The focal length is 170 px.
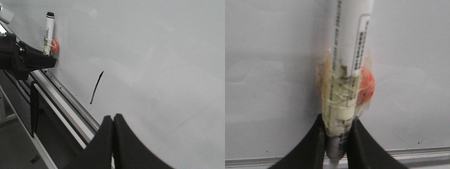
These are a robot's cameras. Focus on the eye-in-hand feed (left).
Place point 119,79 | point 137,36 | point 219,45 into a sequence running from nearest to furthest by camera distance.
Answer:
point 219,45, point 137,36, point 119,79

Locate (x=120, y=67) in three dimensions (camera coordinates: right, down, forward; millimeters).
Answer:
(10, -22, 273)

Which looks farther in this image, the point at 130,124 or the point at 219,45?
the point at 130,124

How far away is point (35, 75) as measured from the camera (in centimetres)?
51.5

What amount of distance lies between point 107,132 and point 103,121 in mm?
15

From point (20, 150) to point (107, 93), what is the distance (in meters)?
1.15

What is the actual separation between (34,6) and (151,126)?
0.39m

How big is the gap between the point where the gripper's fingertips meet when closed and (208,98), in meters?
0.13

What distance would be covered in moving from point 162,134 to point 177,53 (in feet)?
0.39

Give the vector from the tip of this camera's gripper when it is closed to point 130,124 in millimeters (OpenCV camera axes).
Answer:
(27, 43, 176)

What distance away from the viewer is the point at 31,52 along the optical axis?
0.34m

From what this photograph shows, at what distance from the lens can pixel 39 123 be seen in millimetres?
701

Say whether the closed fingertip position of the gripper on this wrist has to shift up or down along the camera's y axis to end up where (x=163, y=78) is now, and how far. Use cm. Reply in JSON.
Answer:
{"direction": "up", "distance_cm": 3.5}

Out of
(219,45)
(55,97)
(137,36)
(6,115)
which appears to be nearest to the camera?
(219,45)

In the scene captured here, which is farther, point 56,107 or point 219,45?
point 56,107

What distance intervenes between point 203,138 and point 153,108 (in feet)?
0.23

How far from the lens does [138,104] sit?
0.27 meters

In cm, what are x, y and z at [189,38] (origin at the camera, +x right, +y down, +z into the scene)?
(8.3, -4.7, 19.1)

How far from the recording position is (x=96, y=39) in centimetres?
29.6

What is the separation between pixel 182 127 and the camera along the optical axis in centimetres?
22.5

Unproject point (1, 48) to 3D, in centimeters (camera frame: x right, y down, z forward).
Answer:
(-19.9, -5.6, 30.7)

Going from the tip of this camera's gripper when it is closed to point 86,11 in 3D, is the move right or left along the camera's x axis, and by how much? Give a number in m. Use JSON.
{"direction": "left", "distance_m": 0.047}

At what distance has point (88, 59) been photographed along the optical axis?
0.32m

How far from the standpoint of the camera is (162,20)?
20.8cm

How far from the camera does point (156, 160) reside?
0.215ft

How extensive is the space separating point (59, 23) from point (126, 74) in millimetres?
196

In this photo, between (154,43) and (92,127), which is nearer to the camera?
(154,43)
